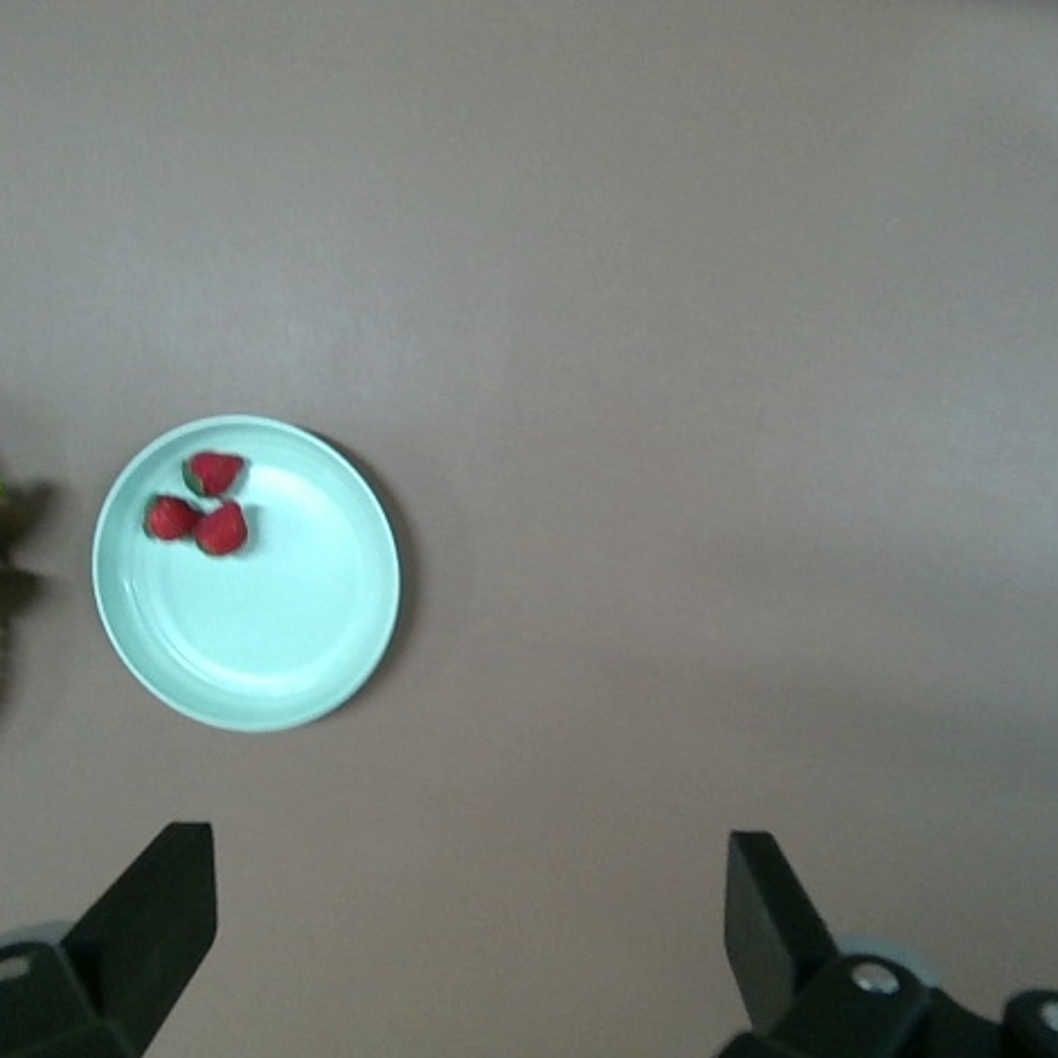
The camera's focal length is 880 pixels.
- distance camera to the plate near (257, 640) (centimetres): 56.9
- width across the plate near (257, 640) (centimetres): 19.7
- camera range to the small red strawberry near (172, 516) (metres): 0.540
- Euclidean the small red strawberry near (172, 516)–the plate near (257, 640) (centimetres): 9.6
